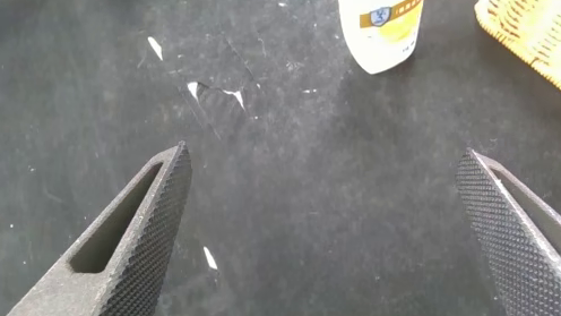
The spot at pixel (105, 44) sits 36.5 centimeters from the camera.
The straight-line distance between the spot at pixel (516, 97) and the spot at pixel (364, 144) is 11.2 centimeters.
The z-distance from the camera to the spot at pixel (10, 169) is 32.7 centimeters.
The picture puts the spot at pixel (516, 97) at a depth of 25.6 centimeters.
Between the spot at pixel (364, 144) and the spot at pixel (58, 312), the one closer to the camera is the spot at pixel (58, 312).
